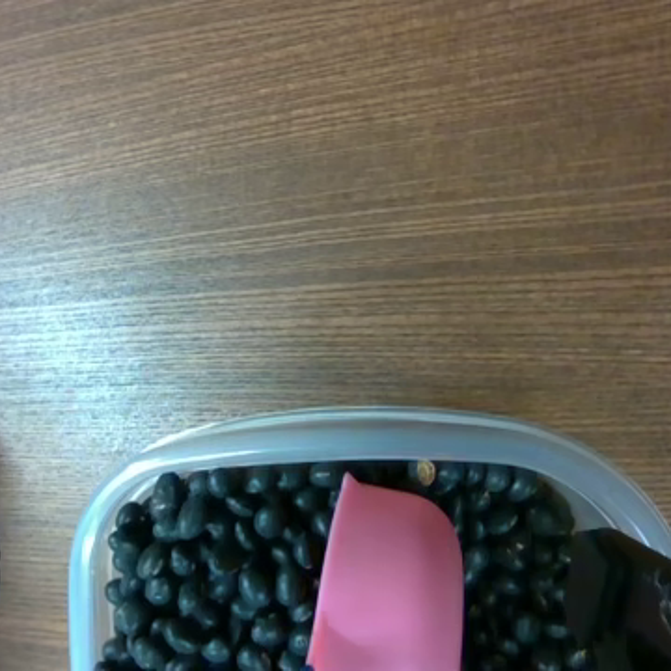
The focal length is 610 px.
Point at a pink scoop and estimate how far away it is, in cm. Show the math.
Position in the image: (392, 584)
Edge pixels: (323, 571), (463, 594)
Size in the image = √((463 − 323)² + (594 − 571)²) = 142 px
Actual size ≈ 3.6 cm
Distance from the camera = focal length × actual size / size in the image = 610 × 3.6 / 142 = 15.5 cm
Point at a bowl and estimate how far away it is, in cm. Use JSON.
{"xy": [325, 435], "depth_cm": 15.7}
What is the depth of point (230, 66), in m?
0.255
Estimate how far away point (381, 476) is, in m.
0.172
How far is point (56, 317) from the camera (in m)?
0.276
